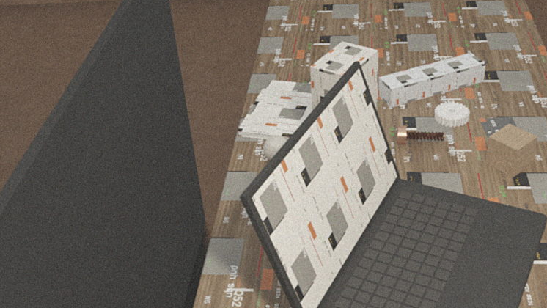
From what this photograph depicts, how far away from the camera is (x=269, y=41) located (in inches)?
58.96

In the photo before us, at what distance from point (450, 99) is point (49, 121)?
0.674 metres

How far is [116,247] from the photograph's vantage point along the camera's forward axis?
1.367 m

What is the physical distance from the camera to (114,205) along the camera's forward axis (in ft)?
4.432

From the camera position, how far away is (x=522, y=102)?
48.99 inches

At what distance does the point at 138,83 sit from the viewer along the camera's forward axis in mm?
1498

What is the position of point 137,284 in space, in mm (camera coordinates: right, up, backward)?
(-282, -270, -1492)

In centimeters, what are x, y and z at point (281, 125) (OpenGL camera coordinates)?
(1.4, 4.8, -121.8)

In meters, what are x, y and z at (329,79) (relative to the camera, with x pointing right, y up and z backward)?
(0.080, 0.106, -1.031)

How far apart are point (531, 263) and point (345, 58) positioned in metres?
0.380

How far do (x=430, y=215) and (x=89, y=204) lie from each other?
578mm

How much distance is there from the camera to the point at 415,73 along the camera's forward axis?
4.172 ft

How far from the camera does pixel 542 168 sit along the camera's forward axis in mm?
1093

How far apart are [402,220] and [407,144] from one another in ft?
0.661

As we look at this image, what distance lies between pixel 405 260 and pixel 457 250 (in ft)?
0.236

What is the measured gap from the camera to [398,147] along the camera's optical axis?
1.161 m

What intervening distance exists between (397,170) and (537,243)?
0.735ft

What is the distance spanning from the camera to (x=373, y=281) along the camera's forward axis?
35.79 inches
